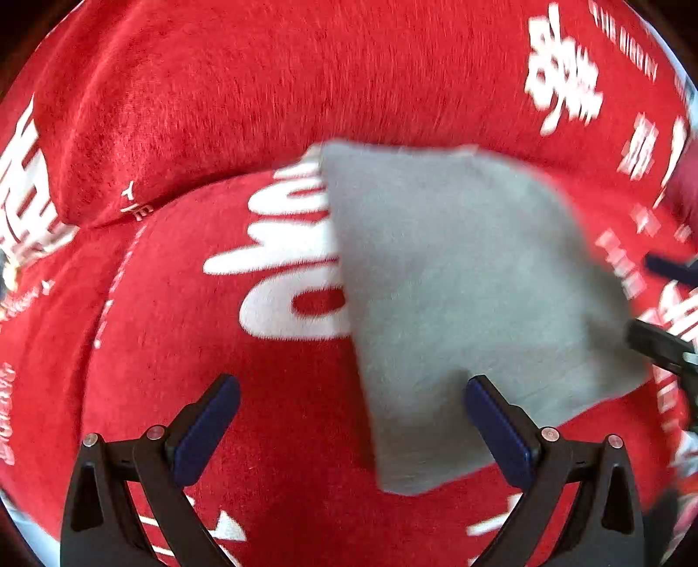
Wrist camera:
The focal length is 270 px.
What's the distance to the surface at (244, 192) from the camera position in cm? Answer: 25.3 centimeters.
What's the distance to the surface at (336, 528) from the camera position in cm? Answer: 10.1 centimeters.
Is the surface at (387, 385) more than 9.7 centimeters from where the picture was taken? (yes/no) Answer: Yes.
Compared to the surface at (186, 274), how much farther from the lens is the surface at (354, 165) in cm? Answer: 4.1 centimeters.
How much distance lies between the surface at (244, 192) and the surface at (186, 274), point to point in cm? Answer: 11.3 centimeters.
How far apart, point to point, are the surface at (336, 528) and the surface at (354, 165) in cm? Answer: 27.8 centimeters.
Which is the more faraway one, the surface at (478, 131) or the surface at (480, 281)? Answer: The surface at (478, 131).
